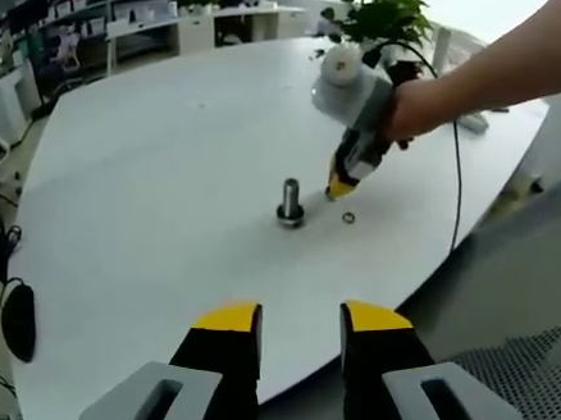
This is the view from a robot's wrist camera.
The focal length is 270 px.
camera range to the spot at column 151, row 108	0.613 m
depth to the spot at column 442, row 67	0.946 m
the spot at column 81, row 261 depth estimate	0.304 m
the spot at column 463, row 255 z distance from camera	0.316 m
Euclidean distance the spot at column 81, row 261 to the spot at column 249, row 56	0.924 m
the spot at column 232, row 49 to the spot at column 151, row 108 straight line	0.615 m
foreground pick, the spot at column 232, row 49 vs the spot at column 141, row 22	The spot at column 232, row 49
d(the spot at column 442, row 67, the spot at column 141, row 22)	3.084 m
